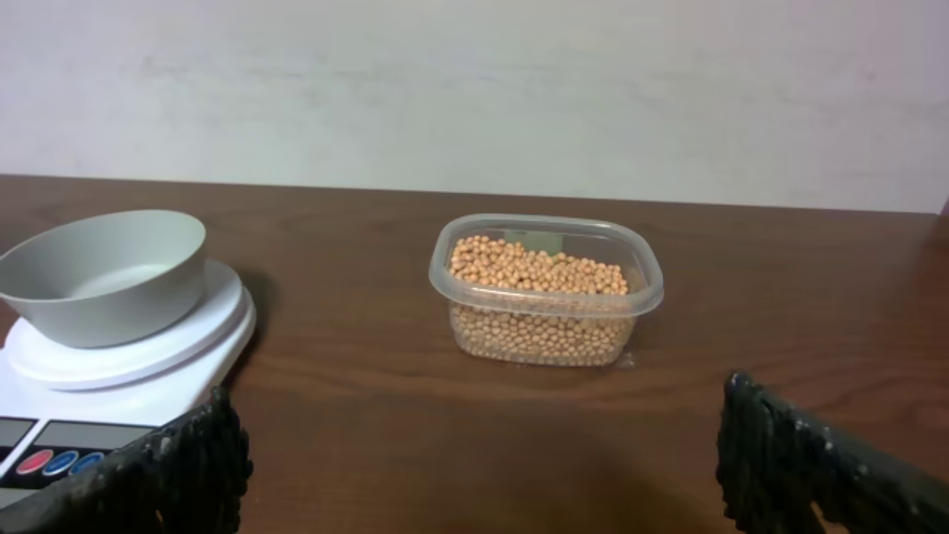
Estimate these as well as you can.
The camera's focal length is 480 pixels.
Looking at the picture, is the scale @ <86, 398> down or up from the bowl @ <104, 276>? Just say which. down
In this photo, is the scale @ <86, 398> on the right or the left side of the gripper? left
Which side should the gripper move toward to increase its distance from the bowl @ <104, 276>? right
